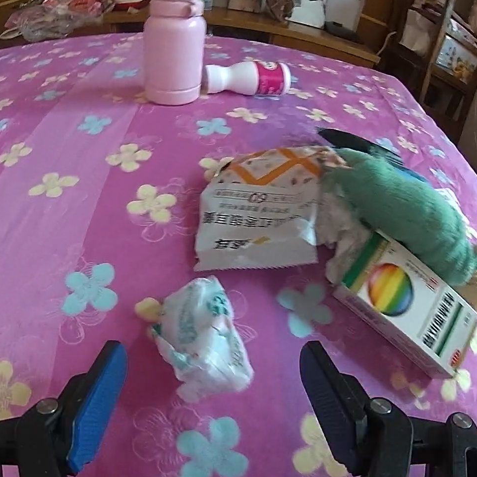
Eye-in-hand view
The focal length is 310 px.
To focus on the crumpled white-and-green wrapper instead of the pink flask, should a photographer set the lens farther or nearer? Nearer
Facing the lens head-on, would the green plush toy be off to your left or right? Left
To drag a selection box from the center of the pink flask to the center of the green plush toy in top-origin pixel coordinates, would the y displacement be positive or negative? Positive
Which of the pink flask or the crumpled white-and-green wrapper would a wiper moving upward from the image's bottom border reach sooner? The crumpled white-and-green wrapper
Which side of centre, left or right, is the only one the part of the rainbow-printed box at (405, 304) is present in? Right
Which side edge of the image does the green plush toy manage to be nearer to than the pink flask, left or right? Right
